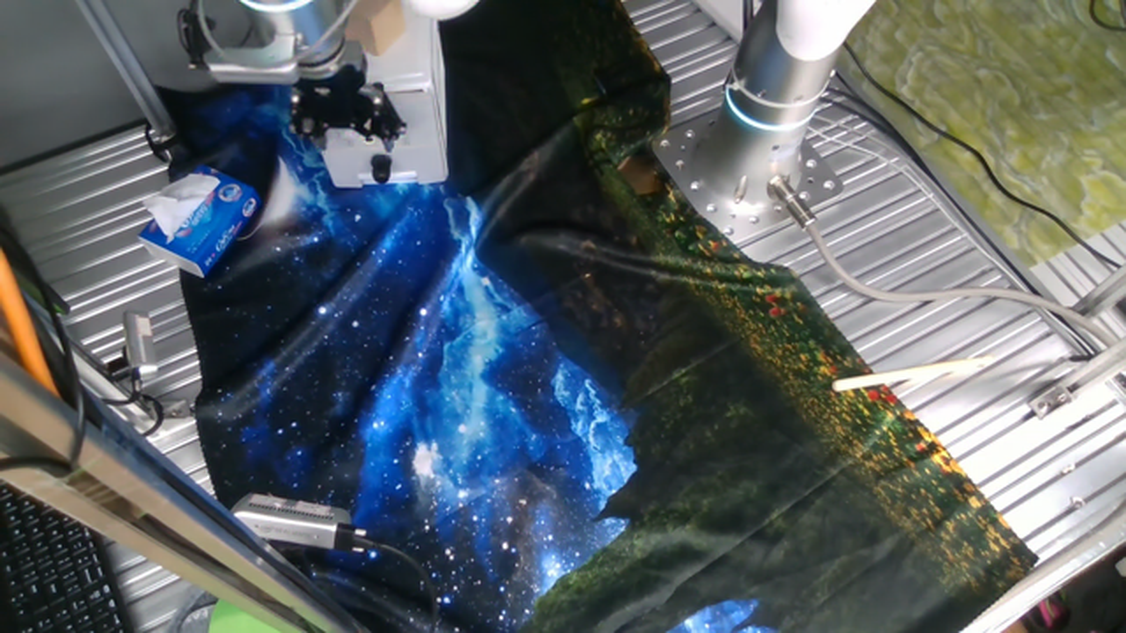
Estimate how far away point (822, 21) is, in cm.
91.4
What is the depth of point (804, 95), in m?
1.029
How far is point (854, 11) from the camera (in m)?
0.911
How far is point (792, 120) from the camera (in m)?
1.067
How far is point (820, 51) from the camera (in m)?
0.963
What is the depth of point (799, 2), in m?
0.886
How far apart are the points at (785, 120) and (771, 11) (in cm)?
16.6
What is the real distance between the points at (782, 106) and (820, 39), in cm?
11.3
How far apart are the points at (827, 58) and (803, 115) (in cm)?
9.9
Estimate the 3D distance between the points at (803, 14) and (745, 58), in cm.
13.0
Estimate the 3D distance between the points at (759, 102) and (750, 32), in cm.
9.0
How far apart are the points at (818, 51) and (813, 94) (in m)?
0.080
